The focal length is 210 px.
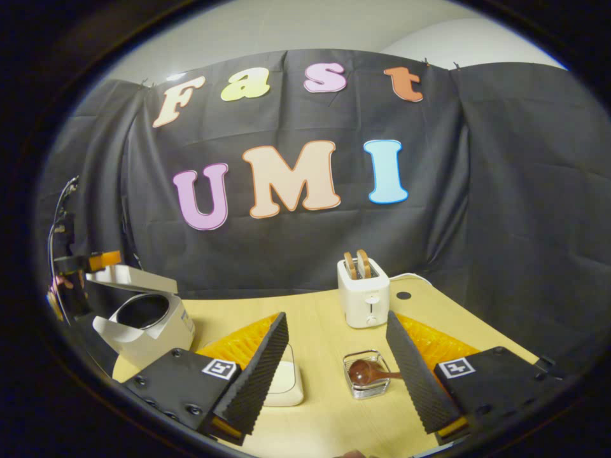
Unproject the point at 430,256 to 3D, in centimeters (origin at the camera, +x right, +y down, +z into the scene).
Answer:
(55.7, 14.1, 78.0)

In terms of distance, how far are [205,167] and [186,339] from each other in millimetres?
705

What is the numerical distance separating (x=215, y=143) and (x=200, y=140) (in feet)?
0.25

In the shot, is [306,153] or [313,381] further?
[306,153]

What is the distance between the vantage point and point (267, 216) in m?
0.80

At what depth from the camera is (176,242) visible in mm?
790

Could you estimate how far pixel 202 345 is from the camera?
0.46 m

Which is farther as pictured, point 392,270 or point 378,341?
point 392,270

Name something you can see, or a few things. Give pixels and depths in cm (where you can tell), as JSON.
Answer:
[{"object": "flat white square container", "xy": [286, 385], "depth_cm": 30.8}, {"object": "wire chopstick holder", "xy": [358, 389]}, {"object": "wooden table", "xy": [316, 319], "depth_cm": 58.1}, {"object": "white toaster", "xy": [365, 295], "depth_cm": 46.6}, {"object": "white rice cooker", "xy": [147, 324]}]

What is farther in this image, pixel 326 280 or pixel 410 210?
pixel 326 280

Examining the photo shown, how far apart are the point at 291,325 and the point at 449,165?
3.248 ft

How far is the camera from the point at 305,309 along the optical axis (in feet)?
2.11

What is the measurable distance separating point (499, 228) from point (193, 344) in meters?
1.27

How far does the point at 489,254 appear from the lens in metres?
0.64

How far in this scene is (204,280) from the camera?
84.3 cm

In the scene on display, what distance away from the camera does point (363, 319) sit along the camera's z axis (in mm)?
480

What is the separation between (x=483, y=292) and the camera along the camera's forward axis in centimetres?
65.1

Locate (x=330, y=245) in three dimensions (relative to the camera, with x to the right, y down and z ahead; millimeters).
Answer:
(103, 79, 827)
